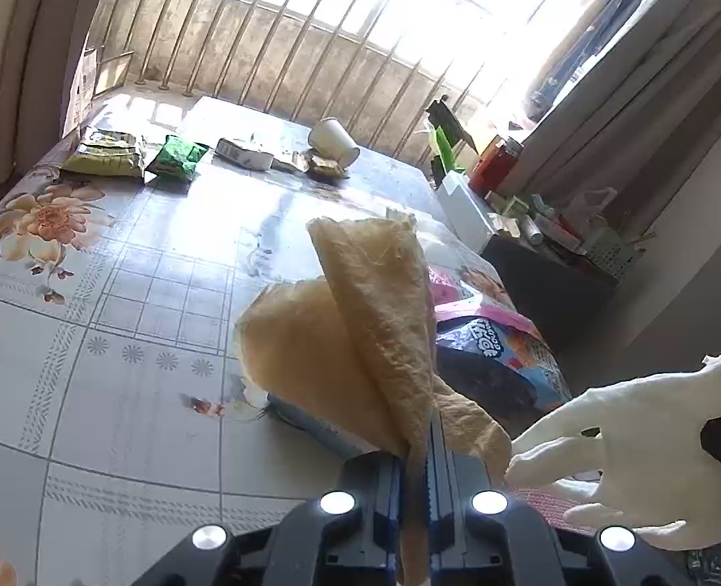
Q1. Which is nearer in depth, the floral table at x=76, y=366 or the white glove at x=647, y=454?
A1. Closer: the white glove

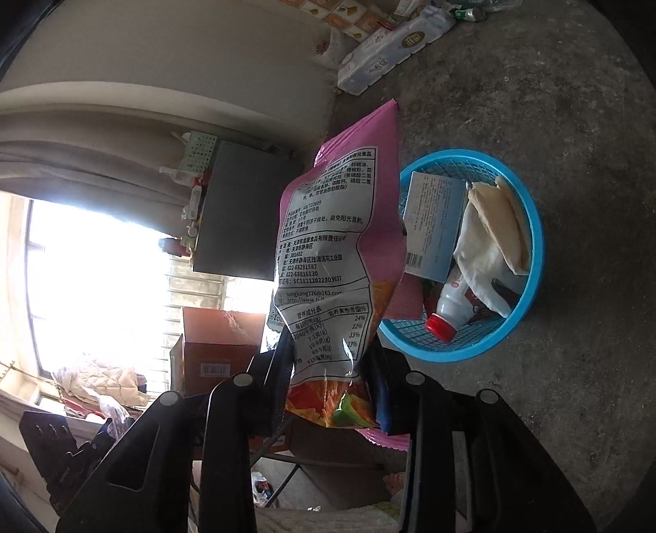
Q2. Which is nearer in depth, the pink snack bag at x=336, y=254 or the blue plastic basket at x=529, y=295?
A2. Closer: the pink snack bag

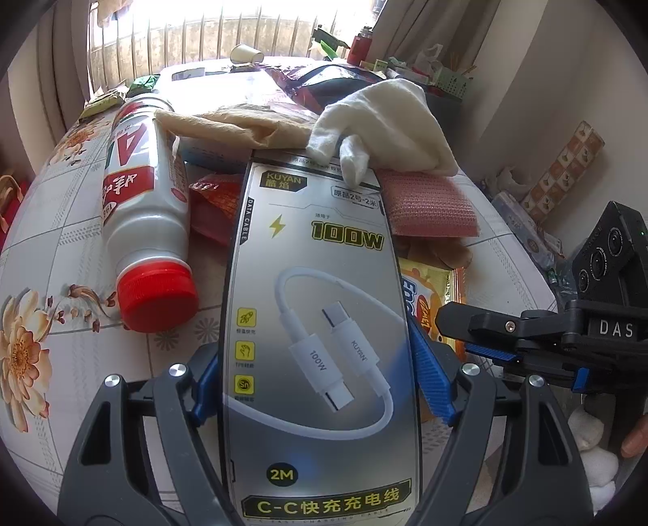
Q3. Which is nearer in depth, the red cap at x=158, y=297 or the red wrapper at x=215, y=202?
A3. Closer: the red cap

